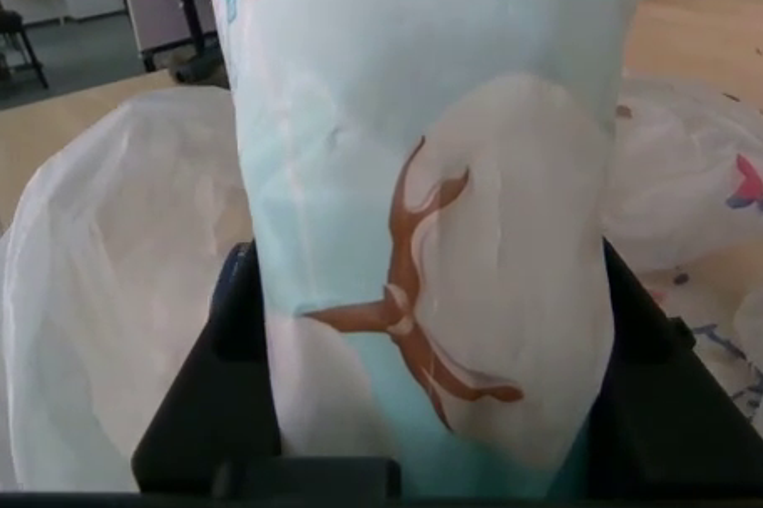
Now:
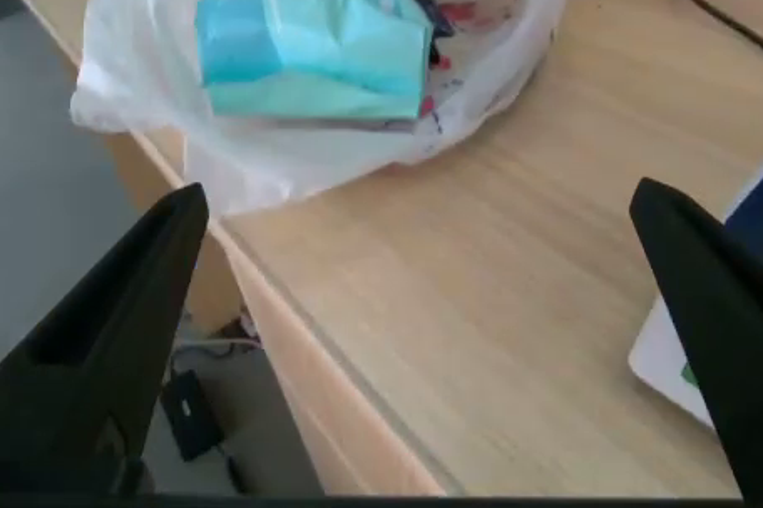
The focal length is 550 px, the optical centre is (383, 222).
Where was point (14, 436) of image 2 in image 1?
on the gripper
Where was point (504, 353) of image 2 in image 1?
out of view
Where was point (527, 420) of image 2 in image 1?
out of view
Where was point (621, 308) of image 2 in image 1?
out of view
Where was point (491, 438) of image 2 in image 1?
out of view
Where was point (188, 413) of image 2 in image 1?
out of view
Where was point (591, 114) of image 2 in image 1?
out of view
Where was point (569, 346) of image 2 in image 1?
out of view
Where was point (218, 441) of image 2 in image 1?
out of view
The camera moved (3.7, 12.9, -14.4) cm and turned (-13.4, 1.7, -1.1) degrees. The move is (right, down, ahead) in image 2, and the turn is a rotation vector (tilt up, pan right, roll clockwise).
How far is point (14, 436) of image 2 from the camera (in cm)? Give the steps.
In image 1: it moves with the camera, so can't triangulate
Estimated depth ≈ 6.0 cm
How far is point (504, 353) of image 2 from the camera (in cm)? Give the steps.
In image 1: out of view, so can't triangulate
Estimated depth ≈ 20.4 cm
